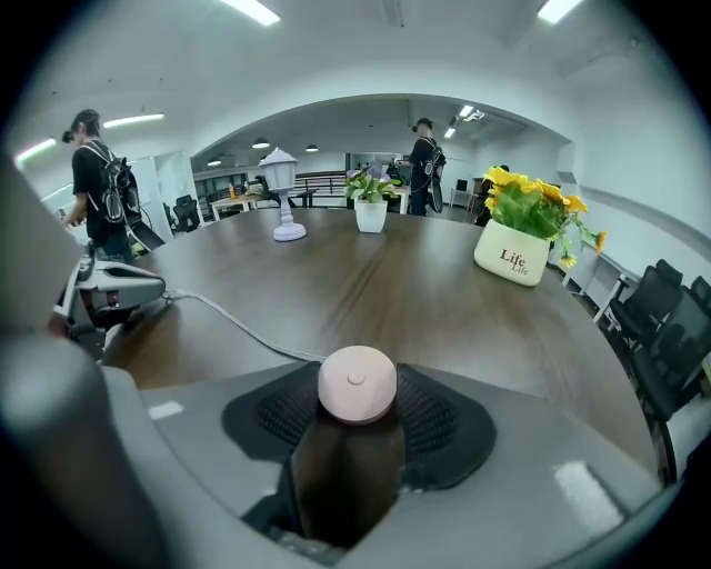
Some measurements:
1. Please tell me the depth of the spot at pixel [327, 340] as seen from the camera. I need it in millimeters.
136 mm
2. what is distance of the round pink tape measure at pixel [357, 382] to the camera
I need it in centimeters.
8.8 cm
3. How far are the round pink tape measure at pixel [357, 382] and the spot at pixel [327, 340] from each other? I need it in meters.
0.055 m
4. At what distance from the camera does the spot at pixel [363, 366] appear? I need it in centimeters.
9.5 cm
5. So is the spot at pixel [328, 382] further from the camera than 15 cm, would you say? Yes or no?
no
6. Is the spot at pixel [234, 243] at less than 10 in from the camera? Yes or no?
no
